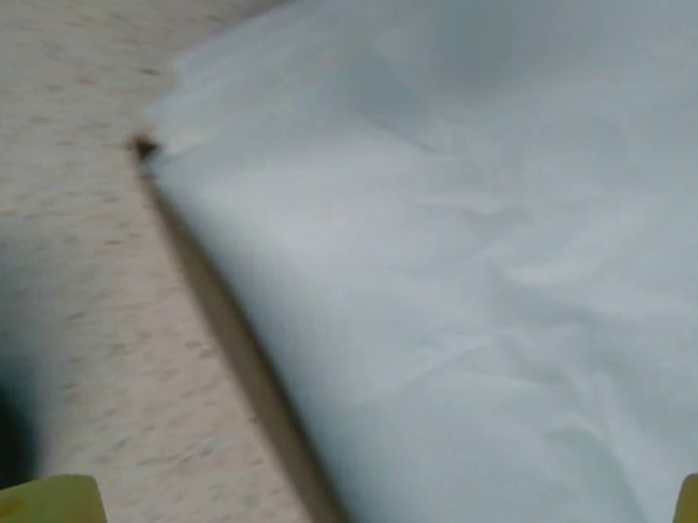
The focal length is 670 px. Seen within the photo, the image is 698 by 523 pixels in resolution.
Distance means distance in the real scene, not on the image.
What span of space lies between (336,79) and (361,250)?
5.5 cm

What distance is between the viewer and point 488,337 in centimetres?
21.3

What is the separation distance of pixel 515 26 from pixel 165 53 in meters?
0.145

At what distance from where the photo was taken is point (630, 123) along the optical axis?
0.702 ft

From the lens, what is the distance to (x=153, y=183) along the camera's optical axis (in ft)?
0.682

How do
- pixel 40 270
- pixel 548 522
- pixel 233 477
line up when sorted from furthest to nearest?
pixel 40 270, pixel 233 477, pixel 548 522

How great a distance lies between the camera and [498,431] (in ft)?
0.683

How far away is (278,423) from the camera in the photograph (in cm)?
20.5

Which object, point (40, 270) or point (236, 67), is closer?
point (236, 67)

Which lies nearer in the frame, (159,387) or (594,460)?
(594,460)

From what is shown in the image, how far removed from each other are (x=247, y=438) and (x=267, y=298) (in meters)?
0.067

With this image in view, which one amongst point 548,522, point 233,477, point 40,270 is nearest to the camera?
point 548,522

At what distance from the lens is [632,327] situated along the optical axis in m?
0.208

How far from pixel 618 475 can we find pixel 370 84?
0.144 meters

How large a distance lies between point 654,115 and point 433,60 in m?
0.074

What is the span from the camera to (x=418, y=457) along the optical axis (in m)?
0.207

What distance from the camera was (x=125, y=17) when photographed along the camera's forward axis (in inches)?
11.07

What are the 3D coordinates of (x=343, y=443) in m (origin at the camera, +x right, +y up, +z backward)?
(-0.002, -0.057, -0.210)

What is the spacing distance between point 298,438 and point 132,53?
173mm

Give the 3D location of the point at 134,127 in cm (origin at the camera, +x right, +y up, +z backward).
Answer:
(-8.6, 5.4, -27.3)

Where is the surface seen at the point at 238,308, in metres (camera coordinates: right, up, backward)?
(-0.035, -0.015, -0.214)

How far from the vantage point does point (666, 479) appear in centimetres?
20.0

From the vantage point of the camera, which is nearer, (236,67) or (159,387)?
(236,67)
